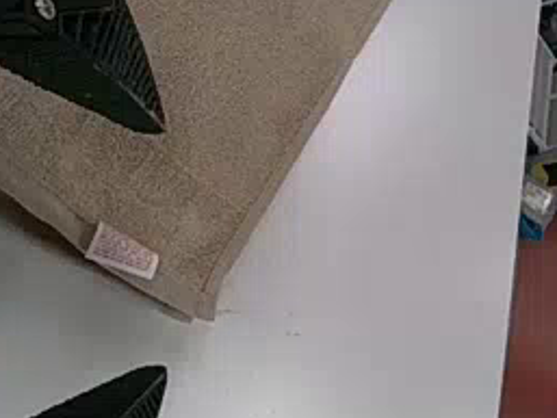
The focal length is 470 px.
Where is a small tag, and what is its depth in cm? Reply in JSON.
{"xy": [115, 252], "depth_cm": 19.7}
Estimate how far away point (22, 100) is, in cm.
18.6
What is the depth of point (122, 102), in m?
0.167
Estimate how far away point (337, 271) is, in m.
0.325
